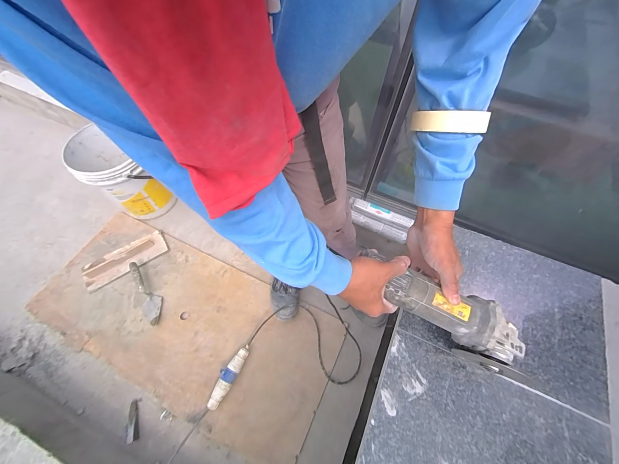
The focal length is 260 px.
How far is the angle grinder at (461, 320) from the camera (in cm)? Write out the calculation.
Edge pixels: (390, 280), (532, 383)
Physical size ≈ 26.7 cm
Apparent size = √((532 − 390)² + (383 − 280)²) = 175 px
Distance from the camera = focal length × physical size / apparent size = 260 × 26.7 / 175 = 39.7 cm
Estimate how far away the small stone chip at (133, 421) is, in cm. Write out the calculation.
Edge pixels: (133, 399), (132, 443)
Physical size ≈ 14.8 cm
Apparent size = √((133 − 132)² + (443 − 399)²) = 44 px
Distance from the camera = focal length × physical size / apparent size = 260 × 14.8 / 44 = 87.5 cm
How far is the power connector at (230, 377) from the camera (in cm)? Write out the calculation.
Edge pixels: (247, 344), (209, 410)
Physical size ≈ 27.0 cm
Apparent size = √((247 − 209)² + (410 − 344)²) = 76 px
Distance from the camera = focal length × physical size / apparent size = 260 × 27.0 / 76 = 92.4 cm
